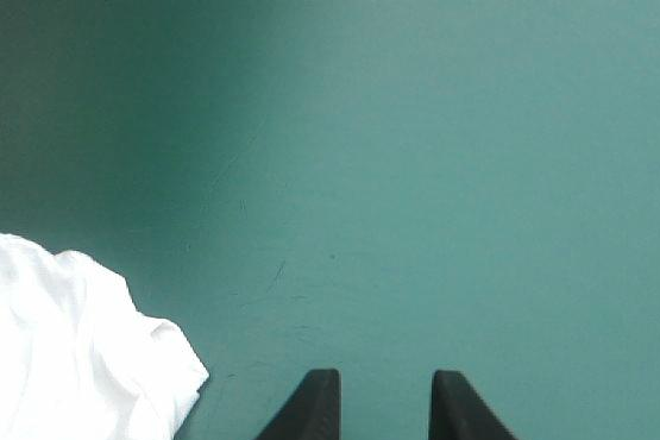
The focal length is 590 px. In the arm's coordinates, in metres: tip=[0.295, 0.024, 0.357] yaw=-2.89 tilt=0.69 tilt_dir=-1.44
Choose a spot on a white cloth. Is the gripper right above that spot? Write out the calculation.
White cloth: at (101, 379)
Spot straight below the gripper: (335, 439)
Offset right in the image: about -0.151 m
Offset up in the image: about 0.034 m
Image right, in the arm's axes = (cos(yaw), sin(yaw)) = (cos(-2.89), sin(-2.89)) = (-0.969, -0.249)
Image up, in the arm's axes = (-sin(yaw), cos(yaw)) = (0.249, -0.969)
Move = offset right * image right + offset up * image up = -0.151 * (-0.969, -0.249) + 0.034 * (0.249, -0.969) = (0.155, 0.005) m
Target = tip + move = (0.295, 0.024) + (0.155, 0.005) = (0.450, 0.029) m
Distance to move = sqrt(0.155^2 + 0.005^2) = 0.155 m
Lined up (within 0.02 m)? 0.155 >= 0.02, so no
